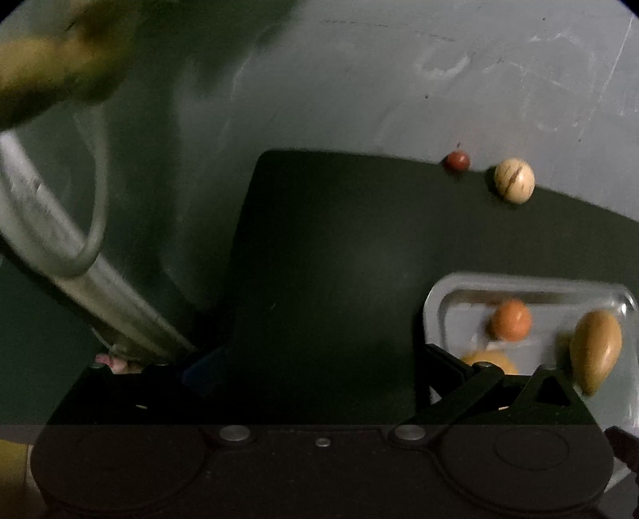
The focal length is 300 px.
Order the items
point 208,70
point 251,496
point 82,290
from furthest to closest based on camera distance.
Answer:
point 82,290, point 208,70, point 251,496

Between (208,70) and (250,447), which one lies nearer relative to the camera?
(250,447)

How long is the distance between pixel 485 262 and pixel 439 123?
17.7 cm

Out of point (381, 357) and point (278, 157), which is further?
point (278, 157)

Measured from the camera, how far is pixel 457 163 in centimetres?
29.9

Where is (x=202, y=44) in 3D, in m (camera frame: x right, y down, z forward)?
(-0.121, -0.235, 0.223)

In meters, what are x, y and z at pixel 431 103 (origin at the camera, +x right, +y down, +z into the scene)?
(0.127, -0.190, 0.281)

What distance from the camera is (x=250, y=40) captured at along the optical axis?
0.225m

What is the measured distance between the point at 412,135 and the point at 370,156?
0.064 metres

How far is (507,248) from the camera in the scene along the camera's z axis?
0.845 feet

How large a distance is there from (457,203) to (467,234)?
1.66 inches

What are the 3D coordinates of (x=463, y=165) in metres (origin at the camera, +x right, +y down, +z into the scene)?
(0.166, -0.122, 0.298)

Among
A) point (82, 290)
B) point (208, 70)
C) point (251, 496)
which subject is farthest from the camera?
point (82, 290)

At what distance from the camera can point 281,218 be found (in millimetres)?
266

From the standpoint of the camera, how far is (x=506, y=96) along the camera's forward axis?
250 mm

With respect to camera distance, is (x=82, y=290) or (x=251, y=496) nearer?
(x=251, y=496)

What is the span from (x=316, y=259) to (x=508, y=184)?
0.233 m

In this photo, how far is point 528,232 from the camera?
27.1 cm

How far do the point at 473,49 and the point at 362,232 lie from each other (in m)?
0.234

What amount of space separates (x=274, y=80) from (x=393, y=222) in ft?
0.648

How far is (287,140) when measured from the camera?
33.8cm

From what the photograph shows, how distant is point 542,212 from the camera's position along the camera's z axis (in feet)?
0.956

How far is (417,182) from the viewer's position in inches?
11.75
